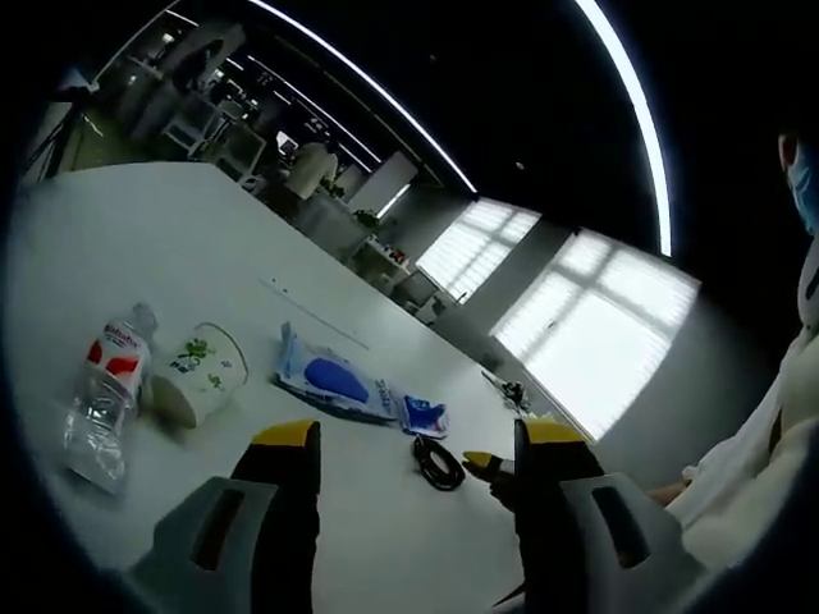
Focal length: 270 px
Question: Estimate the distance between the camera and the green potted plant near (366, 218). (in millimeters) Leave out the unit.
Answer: 3697

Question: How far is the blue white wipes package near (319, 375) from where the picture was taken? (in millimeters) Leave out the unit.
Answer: 356

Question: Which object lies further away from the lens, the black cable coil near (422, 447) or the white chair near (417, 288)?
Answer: white chair

